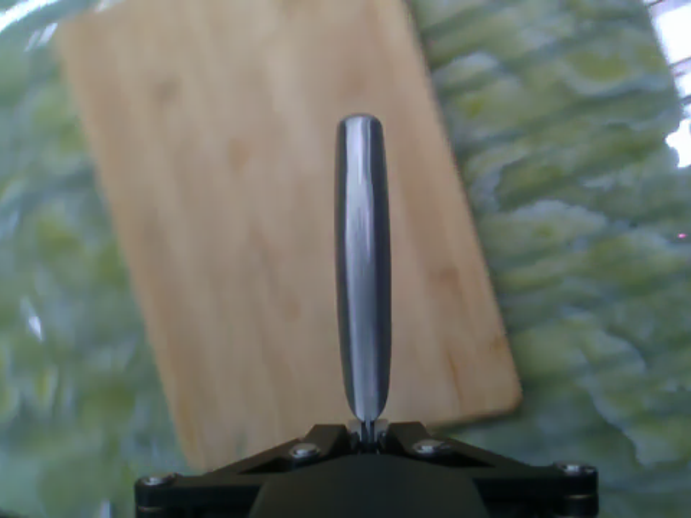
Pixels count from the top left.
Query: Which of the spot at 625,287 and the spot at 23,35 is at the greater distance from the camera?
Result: The spot at 23,35
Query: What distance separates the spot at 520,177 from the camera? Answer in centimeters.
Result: Around 41.0 centimetres
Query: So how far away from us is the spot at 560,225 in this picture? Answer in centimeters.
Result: Around 40.7 centimetres
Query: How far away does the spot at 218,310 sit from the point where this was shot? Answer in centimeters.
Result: Around 44.8 centimetres
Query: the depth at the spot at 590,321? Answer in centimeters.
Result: Around 40.8 centimetres
